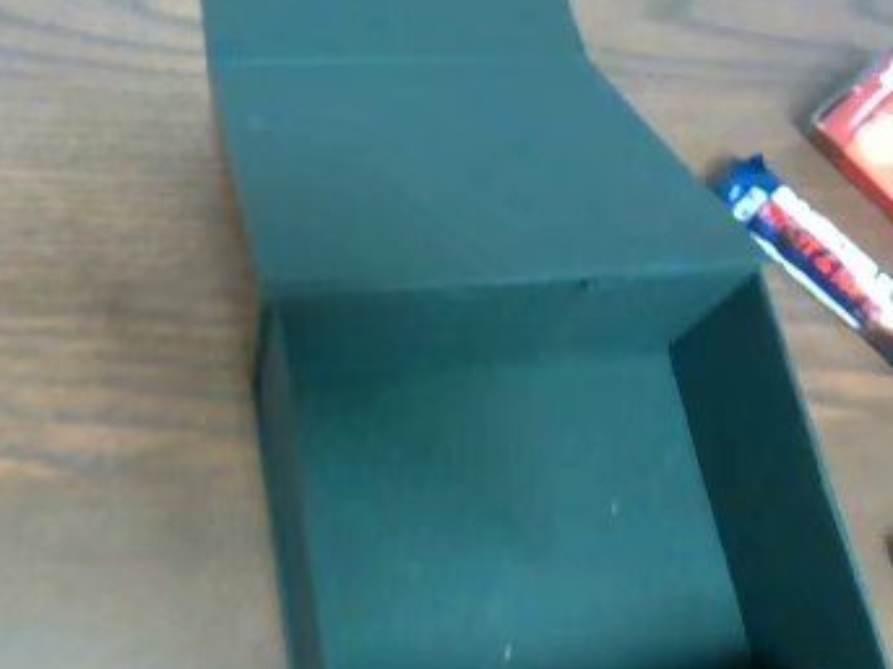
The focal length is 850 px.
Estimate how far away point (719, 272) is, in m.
0.330
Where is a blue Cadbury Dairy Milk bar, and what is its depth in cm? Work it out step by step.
Location: (808, 245)
Edges: (818, 297), (858, 250)
Apparent size = sqrt((858 - 818)^2 + (297 - 250)^2) = 62 px
True size ≈ 2.9 cm
Depth = focal length * true size / apparent size = 850 * 2.9 / 62 = 39.8 cm
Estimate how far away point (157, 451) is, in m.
0.345
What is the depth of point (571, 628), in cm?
35.1
